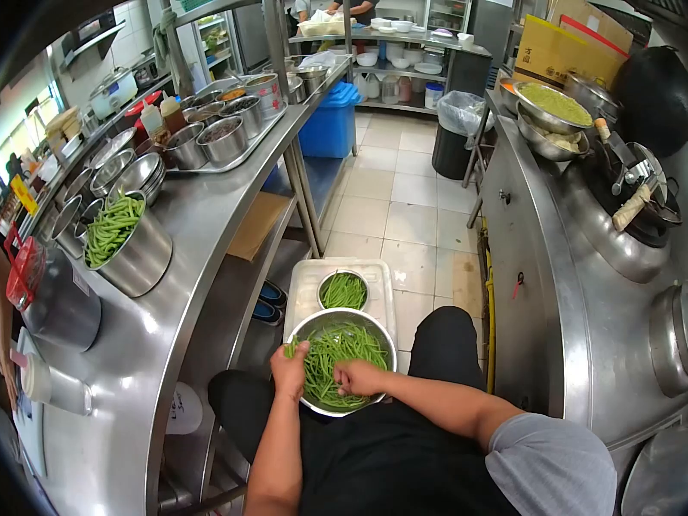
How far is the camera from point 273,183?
157.6 centimetres

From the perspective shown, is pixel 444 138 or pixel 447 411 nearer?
pixel 447 411

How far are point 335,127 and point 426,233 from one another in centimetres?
85.2

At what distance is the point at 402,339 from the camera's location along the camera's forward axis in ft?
3.837

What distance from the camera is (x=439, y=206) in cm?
160.1

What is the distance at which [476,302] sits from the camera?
49.22 inches

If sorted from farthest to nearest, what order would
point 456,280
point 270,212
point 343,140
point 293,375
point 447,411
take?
point 343,140 → point 456,280 → point 270,212 → point 293,375 → point 447,411

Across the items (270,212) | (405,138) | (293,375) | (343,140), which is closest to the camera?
(293,375)

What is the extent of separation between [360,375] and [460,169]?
63.14 inches

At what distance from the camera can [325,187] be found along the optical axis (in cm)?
149.9

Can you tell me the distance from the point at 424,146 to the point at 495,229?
1.311 metres

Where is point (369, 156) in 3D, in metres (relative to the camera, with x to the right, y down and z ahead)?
(0.190, -0.779, 1.917)

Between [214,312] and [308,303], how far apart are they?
34.5 centimetres

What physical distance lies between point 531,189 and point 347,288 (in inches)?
26.49

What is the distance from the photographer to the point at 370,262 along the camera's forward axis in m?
1.027

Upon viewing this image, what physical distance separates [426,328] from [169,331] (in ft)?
1.985

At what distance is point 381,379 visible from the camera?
0.544 meters

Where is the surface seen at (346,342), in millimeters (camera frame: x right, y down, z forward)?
(4, 247, 749)

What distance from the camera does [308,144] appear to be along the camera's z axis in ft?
5.410

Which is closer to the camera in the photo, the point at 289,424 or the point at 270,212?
the point at 289,424

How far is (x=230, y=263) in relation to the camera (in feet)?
2.762

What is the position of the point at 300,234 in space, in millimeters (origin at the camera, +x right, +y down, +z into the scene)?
(-220, -115, 1315)
